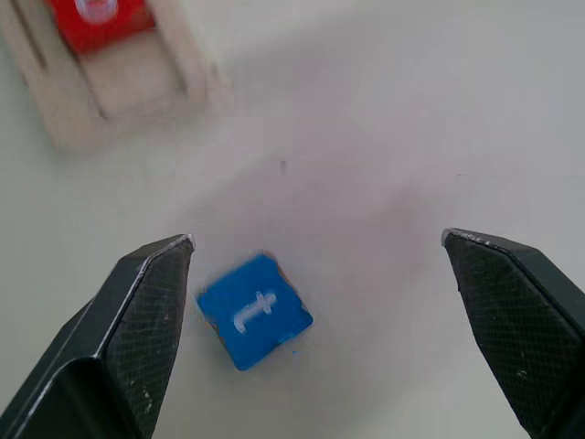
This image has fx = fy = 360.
What's the straight distance from the point at column 146, row 163 over to the point at column 16, row 40?
(a) 7 cm
(b) 4 cm
-> a
Which is closer to where the photo was taken from, the point at column 16, row 40 or the point at column 179, row 276?
(a) the point at column 179, row 276
(b) the point at column 16, row 40
-> a
What's the z-distance of the point at column 243, row 63 from the camera?
(a) 15 cm
(b) 32 cm
(c) 69 cm
-> a
What's the camera depth reading for the point at column 205, row 301?
(a) 22 cm
(b) 12 cm
(c) 7 cm
(d) 39 cm
-> b
Tell me how far into the scene the point at column 146, row 163 sits, measured from the camera.
(a) 26 cm
(b) 14 cm
-> b
Need depth of the point at column 300, row 193 from the camera.
(a) 25 cm
(b) 45 cm
(c) 14 cm
(d) 8 cm
-> c
